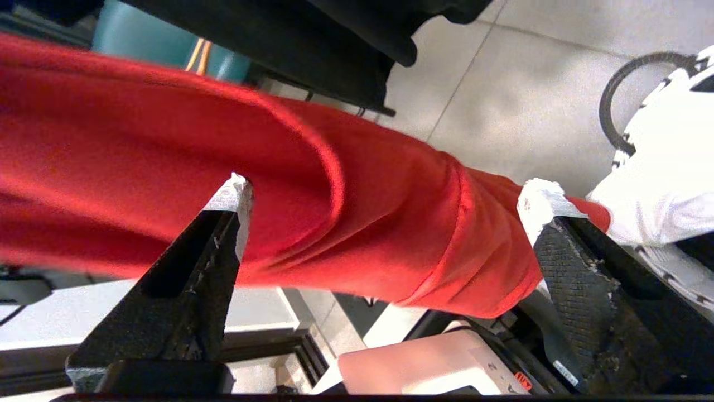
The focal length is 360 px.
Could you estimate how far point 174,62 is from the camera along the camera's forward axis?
1116 mm

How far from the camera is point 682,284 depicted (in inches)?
16.48

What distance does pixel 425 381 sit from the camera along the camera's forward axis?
34.5cm

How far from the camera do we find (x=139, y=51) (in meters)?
1.104

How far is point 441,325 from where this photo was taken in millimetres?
498

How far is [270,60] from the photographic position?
1.607 feet

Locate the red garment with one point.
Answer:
(167, 184)

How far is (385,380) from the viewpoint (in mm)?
320
